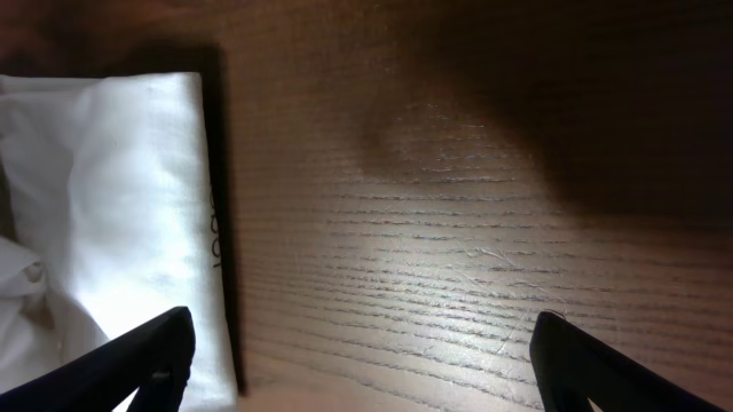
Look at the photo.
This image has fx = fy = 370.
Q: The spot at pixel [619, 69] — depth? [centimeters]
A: 10.8 cm
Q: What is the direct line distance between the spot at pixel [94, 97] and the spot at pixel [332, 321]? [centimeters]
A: 14.3 cm
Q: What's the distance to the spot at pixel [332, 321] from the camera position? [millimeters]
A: 168 mm
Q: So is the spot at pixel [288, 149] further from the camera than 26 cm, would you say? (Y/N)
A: N
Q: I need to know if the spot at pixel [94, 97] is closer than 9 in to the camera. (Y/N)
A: Y
